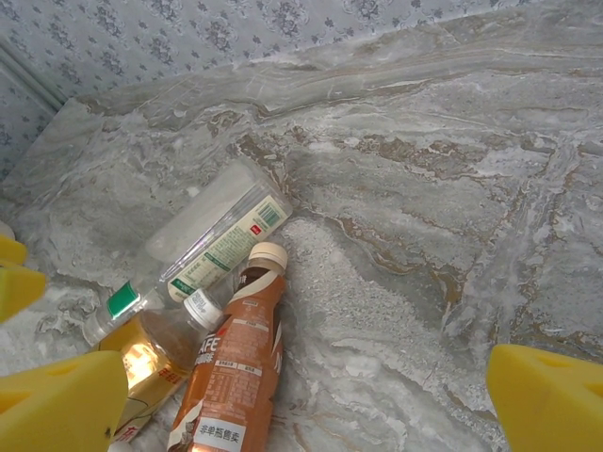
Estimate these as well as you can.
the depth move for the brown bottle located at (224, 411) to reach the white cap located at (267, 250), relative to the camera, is farther
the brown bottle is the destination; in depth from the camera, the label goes closer
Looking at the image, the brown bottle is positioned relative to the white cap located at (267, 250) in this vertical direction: down.
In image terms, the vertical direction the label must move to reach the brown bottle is down.
